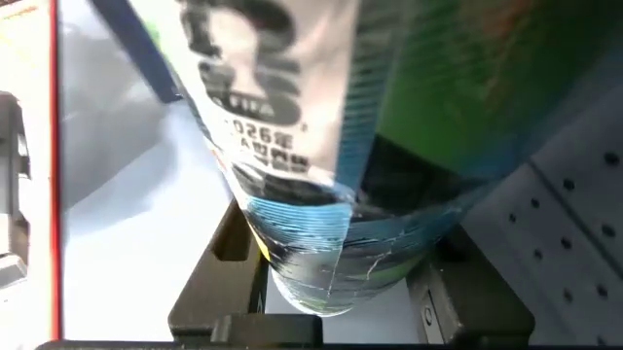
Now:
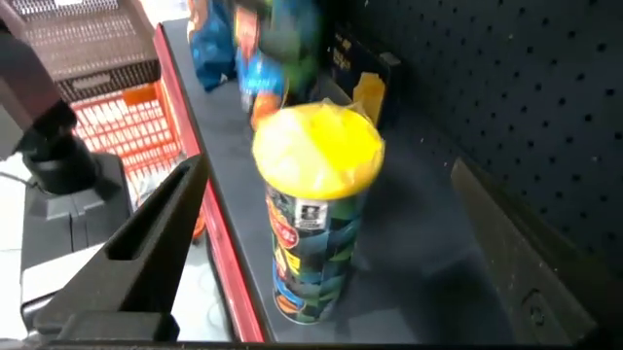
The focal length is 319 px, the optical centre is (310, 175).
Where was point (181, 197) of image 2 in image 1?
on the gripper
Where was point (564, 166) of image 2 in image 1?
out of view
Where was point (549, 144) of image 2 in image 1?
out of view
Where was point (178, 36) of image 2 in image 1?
out of view
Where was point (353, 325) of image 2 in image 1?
out of view
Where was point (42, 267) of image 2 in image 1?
out of view
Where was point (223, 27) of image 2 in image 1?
out of view
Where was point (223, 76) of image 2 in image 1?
out of view
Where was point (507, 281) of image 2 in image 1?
on the gripper
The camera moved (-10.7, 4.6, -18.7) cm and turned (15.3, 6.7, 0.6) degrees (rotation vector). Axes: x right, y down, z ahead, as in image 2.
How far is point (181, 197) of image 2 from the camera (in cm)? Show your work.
In image 1: it moves with the camera, so can't triangulate
Depth by eye ≈ 9.4 cm
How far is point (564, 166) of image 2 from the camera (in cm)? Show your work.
In image 1: out of view, so can't triangulate
Depth by eye ≈ 29.3 cm
